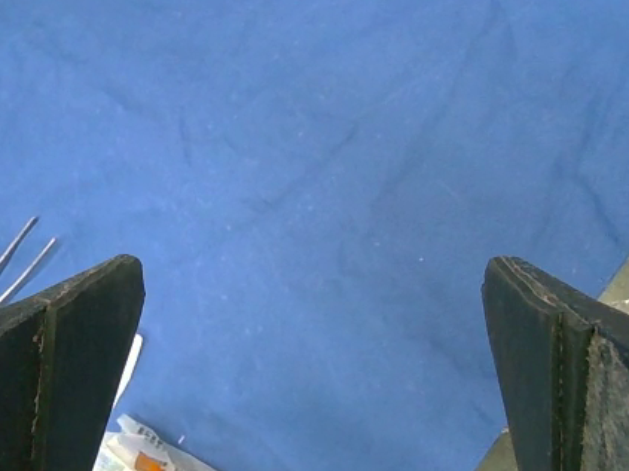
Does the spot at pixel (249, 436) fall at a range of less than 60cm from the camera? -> Yes.
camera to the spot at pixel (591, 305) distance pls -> ~10.5cm.
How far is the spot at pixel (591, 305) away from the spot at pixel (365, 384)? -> ~18.9cm.
